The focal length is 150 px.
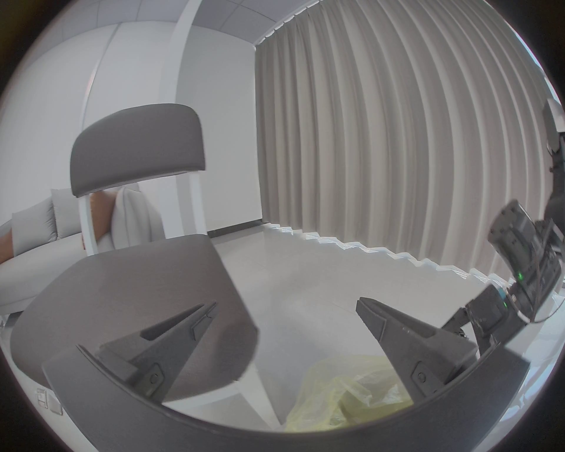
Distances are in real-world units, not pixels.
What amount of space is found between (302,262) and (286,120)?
4.871ft

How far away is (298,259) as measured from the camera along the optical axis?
113.7 centimetres

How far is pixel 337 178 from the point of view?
1.286m

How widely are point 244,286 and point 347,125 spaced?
55.74 inches

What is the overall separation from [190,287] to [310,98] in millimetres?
1804

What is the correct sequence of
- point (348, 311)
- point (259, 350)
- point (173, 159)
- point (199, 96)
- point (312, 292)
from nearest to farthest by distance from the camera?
point (173, 159) → point (259, 350) → point (348, 311) → point (312, 292) → point (199, 96)

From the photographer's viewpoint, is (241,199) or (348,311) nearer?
(348,311)

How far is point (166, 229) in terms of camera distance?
2.577 feet

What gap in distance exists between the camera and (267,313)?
63.6 centimetres

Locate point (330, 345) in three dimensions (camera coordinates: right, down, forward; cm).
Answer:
(17.6, 43.3, 45.1)

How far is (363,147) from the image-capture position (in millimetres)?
1033

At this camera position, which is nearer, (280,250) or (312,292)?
(312,292)

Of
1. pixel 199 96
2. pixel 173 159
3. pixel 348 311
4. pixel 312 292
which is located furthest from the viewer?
pixel 199 96

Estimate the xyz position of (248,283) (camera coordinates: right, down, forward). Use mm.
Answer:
(-200, 340, 872)

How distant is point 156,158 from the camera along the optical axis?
0.283m

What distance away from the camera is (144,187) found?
110.1cm

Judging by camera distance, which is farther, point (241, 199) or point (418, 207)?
point (241, 199)

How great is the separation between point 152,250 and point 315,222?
57.00 inches

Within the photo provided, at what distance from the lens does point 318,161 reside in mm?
1344

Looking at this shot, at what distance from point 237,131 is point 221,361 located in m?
2.129

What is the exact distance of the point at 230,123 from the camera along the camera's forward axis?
1.599 metres

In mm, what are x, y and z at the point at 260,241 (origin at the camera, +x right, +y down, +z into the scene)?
(-221, 155, 1547)

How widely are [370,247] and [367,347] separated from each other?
0.894 m
